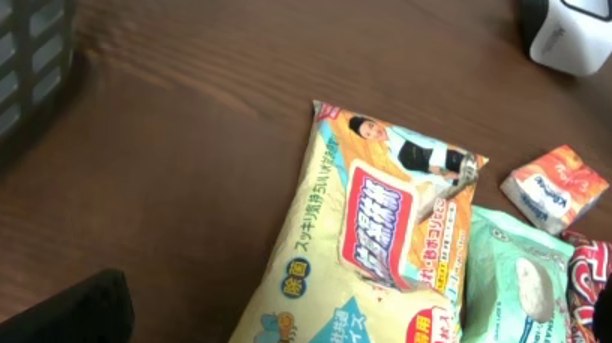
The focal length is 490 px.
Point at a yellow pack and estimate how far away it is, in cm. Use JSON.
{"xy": [345, 333], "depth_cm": 21.3}
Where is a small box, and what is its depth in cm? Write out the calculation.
Pixel: (555, 186)
Edge pixels: (530, 163), (582, 215)
Apparent size = sqrt((582 - 530)**2 + (215 - 163)**2) = 74 px
Physical size ~ 5.1 cm
Distance = focal length * physical size / apparent size = 490 * 5.1 / 74 = 33.8 cm
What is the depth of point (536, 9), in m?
0.53
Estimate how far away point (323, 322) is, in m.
0.21
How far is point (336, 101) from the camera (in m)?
0.38
